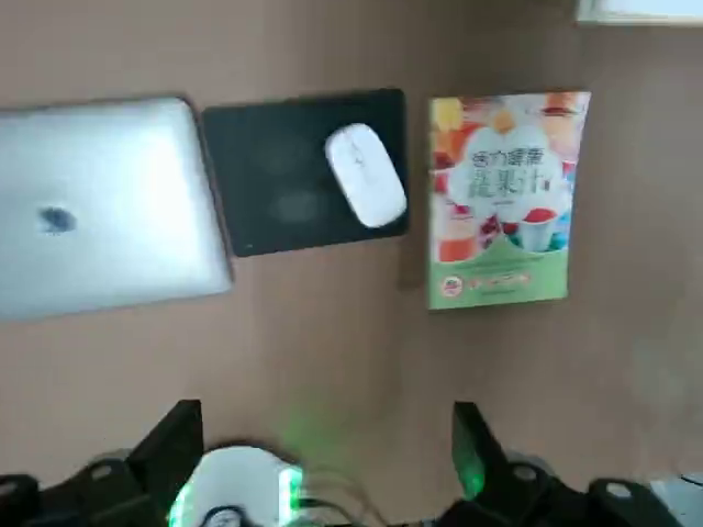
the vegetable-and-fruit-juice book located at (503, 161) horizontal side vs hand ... right
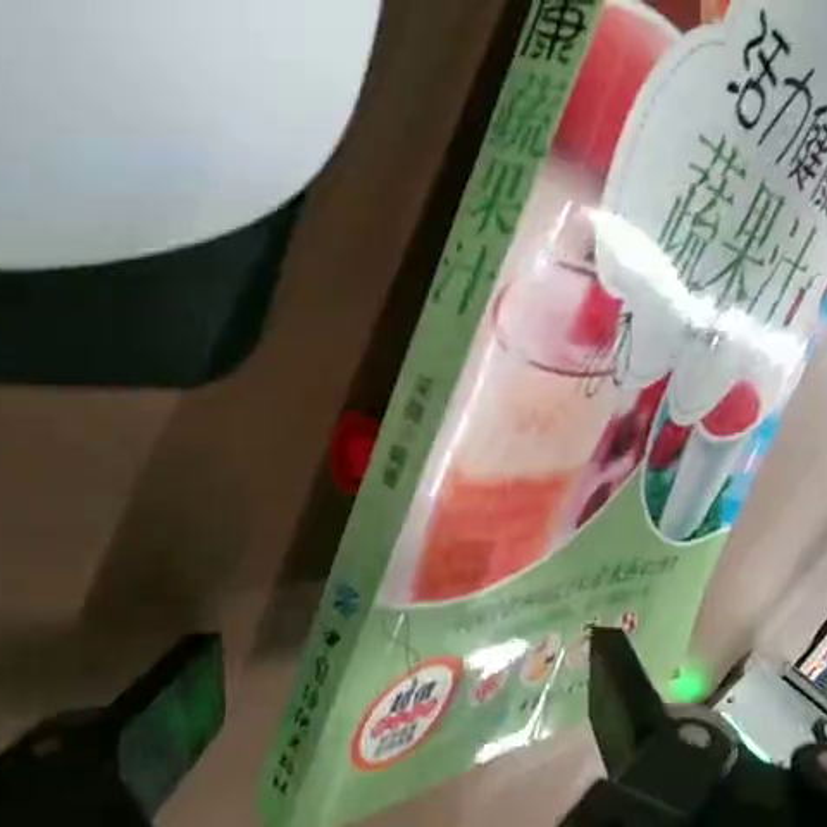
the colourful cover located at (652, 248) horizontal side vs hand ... right
